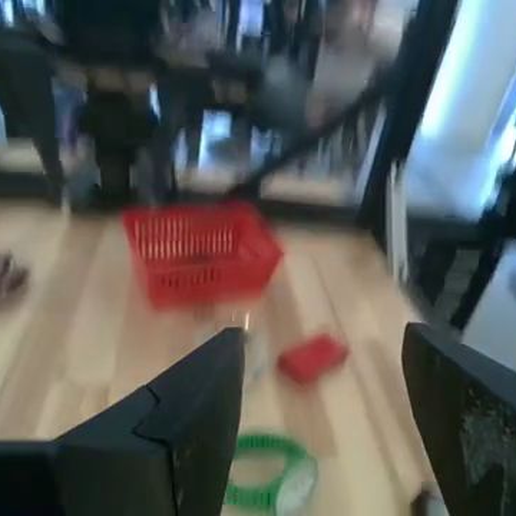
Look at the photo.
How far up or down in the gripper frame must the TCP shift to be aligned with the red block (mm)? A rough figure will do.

169 mm down

